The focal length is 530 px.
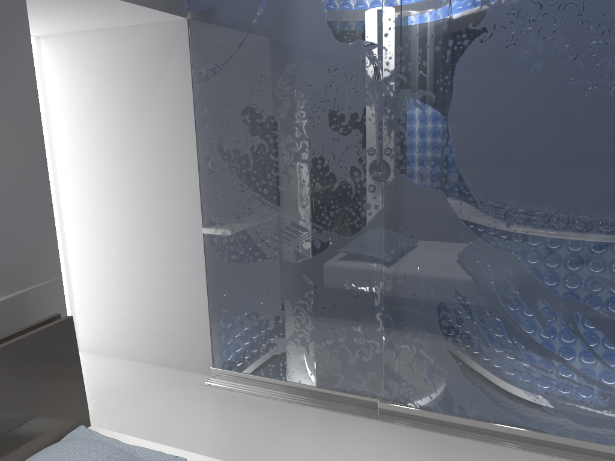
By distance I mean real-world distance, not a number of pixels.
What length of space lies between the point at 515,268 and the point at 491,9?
1.07 m

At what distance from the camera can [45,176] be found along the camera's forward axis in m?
2.01

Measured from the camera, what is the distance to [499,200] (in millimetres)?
2257

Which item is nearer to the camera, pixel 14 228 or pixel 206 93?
pixel 14 228

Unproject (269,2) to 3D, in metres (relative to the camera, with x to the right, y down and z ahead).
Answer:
(-0.18, -1.08, 2.51)

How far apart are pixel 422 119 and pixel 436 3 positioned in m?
0.47

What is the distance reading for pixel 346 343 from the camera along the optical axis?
8.92 ft

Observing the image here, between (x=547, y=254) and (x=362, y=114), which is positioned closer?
(x=547, y=254)

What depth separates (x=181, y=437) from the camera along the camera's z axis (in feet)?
8.38

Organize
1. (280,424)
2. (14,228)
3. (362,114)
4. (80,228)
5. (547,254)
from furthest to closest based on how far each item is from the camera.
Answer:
(80,228) > (280,424) > (362,114) > (547,254) > (14,228)

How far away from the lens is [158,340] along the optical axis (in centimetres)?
327

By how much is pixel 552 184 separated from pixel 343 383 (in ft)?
4.63

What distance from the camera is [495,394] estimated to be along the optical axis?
2436 mm

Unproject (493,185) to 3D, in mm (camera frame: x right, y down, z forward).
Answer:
(789, -192, 2254)

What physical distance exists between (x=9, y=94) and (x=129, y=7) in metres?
0.82

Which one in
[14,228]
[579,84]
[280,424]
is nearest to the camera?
[14,228]

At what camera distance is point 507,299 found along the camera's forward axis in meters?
2.33

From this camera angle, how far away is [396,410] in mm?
2652

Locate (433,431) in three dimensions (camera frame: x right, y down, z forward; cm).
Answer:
(60, 96, 254)

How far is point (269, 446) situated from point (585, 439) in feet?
4.58

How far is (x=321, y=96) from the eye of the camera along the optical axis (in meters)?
2.51

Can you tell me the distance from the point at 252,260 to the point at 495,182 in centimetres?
129

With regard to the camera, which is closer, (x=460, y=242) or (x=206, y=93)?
(x=460, y=242)
